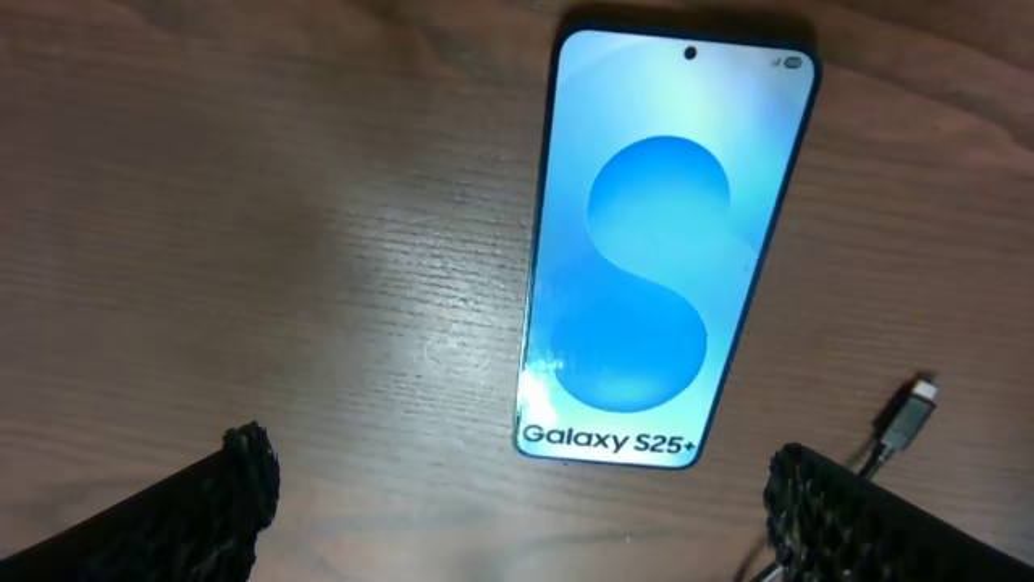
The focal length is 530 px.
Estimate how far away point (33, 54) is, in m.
0.153
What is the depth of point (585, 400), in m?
0.197
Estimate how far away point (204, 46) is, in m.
0.151
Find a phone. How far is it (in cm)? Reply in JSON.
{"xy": [680, 107], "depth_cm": 14.8}
